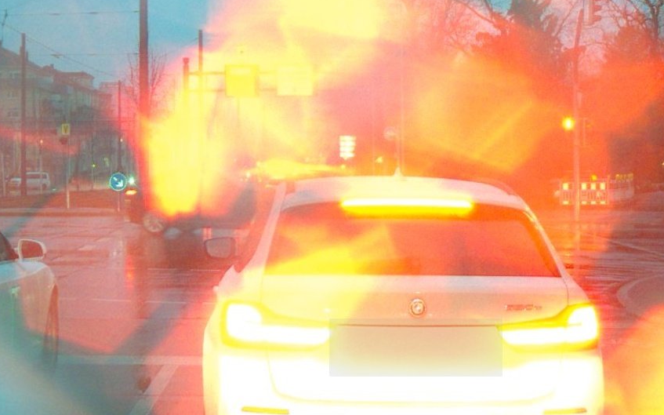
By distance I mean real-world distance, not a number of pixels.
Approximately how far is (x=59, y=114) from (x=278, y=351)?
4522 centimetres

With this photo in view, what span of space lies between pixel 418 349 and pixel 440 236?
450 mm

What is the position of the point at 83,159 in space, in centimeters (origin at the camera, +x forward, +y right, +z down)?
(4498, -885, -161)

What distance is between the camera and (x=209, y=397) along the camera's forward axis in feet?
16.7

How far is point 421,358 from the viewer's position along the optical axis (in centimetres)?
517

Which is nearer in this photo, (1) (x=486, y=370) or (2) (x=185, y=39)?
(1) (x=486, y=370)

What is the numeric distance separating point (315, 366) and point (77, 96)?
45.2 meters

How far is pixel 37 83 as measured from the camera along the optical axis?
48.7 metres

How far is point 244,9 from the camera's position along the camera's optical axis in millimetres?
69250

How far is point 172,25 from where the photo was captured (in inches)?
2719

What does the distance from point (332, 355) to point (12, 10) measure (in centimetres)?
4557

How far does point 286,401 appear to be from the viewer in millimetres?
5149

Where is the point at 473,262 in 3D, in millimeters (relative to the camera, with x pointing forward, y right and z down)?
(5201, 577, 213)

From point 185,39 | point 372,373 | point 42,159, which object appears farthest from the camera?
point 185,39

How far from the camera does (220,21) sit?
6929 cm

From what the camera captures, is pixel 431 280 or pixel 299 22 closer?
pixel 431 280

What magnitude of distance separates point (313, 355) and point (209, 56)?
65.2 metres

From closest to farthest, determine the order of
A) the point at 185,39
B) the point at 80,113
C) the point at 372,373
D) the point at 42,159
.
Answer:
the point at 372,373, the point at 80,113, the point at 42,159, the point at 185,39

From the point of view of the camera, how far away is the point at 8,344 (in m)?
7.28

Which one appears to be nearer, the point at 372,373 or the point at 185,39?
the point at 372,373

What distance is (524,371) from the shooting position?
520cm

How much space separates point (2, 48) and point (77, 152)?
4702 mm

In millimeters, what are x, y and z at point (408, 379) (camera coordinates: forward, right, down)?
(5172, 311, 665)
